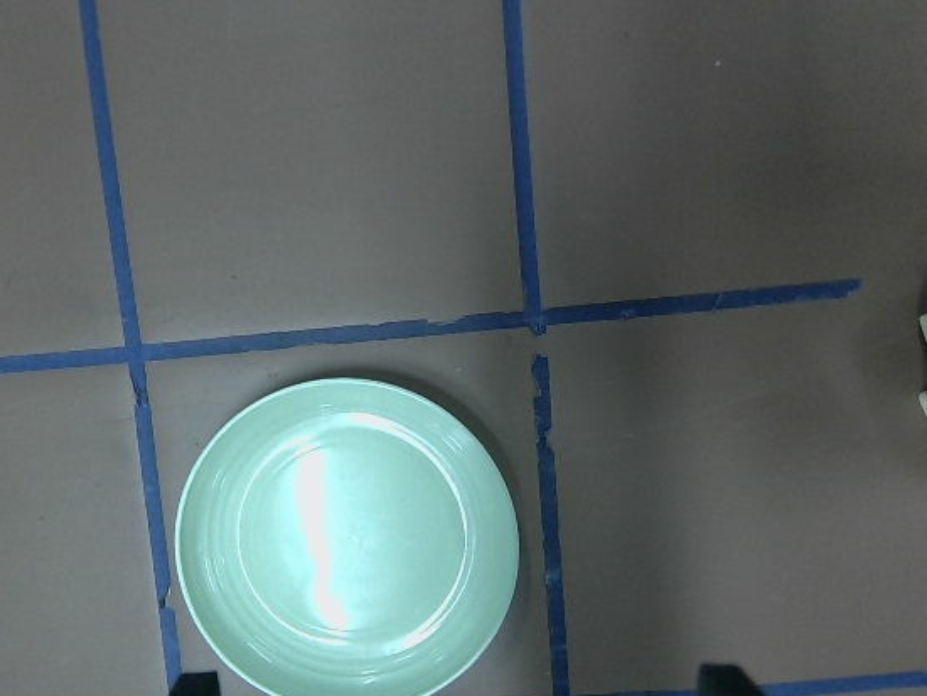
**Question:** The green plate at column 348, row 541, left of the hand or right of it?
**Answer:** Left

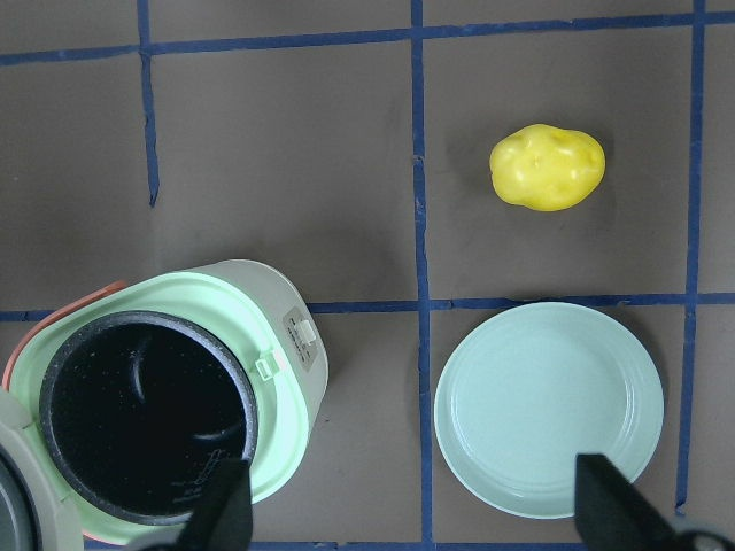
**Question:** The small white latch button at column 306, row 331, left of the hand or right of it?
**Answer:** Left

